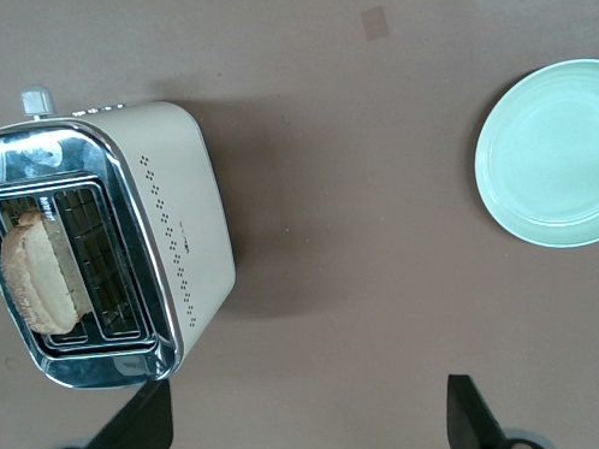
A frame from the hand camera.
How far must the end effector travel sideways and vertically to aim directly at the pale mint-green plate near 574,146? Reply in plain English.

Depth aside, aligning with the pale mint-green plate near 574,146 needs a move of 259mm right and 102mm up.

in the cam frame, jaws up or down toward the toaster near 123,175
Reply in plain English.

For pointing at the toaster near 123,175, the required shift in the wrist image is up.

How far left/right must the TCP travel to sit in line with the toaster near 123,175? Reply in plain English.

To be in line with the toaster near 123,175, the fingertips should slide 163mm left.

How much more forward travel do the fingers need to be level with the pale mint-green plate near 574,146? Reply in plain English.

The fingertips would draw level with the pale mint-green plate near 574,146 after a forward move of 343mm.

